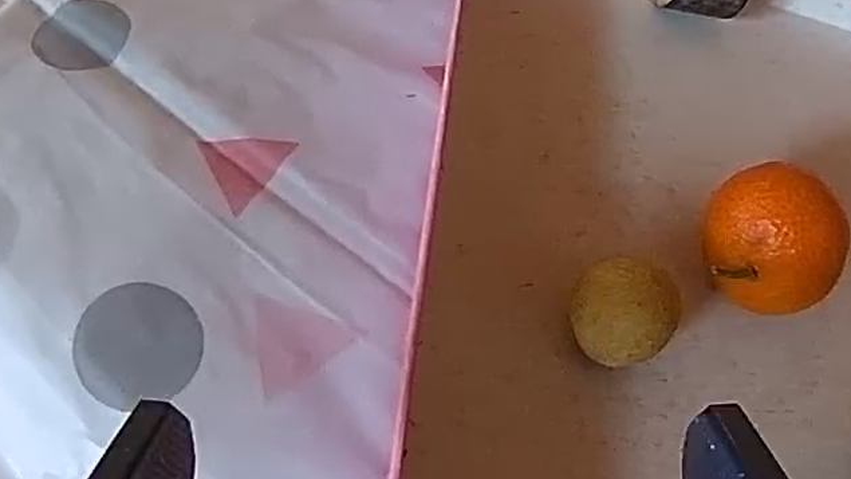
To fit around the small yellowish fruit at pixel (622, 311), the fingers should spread 1.0 in.
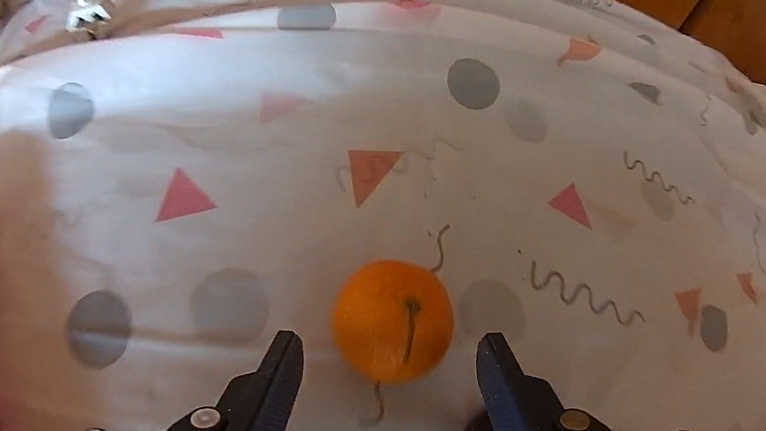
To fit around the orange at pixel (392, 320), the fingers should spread 1.6 in.
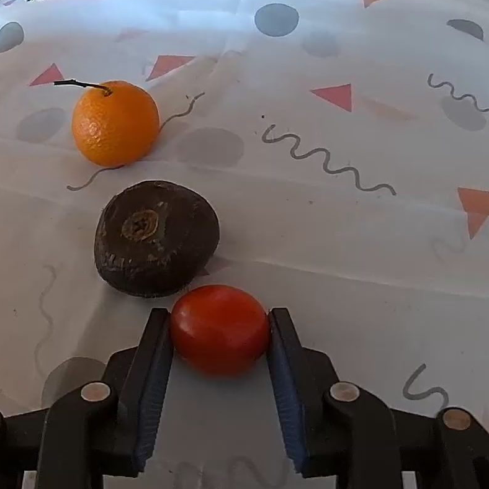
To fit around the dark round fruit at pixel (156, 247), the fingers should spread 1.6 in.
